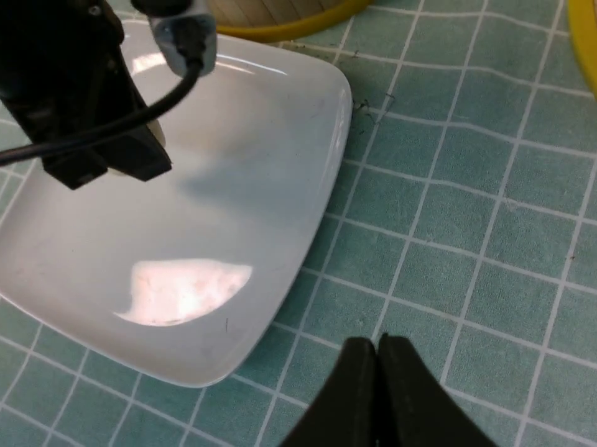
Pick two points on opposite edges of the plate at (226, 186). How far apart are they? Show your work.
Physical size ≈ 23.9 cm
Edges: (93, 349), (260, 44)
Apparent size = √((260 − 93)² + (349 − 44)²) = 348 px
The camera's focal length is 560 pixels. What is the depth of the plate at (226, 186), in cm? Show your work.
Depth = focal length × physical size ÷ apparent size = 560 × 23.9 ÷ 348 = 38.5 cm
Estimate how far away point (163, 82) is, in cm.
43.3
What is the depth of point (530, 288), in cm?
32.7
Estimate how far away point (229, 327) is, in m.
0.364
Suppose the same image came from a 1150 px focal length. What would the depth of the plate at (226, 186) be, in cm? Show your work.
Depth = focal length × physical size ÷ apparent size = 1150 × 23.9 ÷ 348 = 79.0 cm
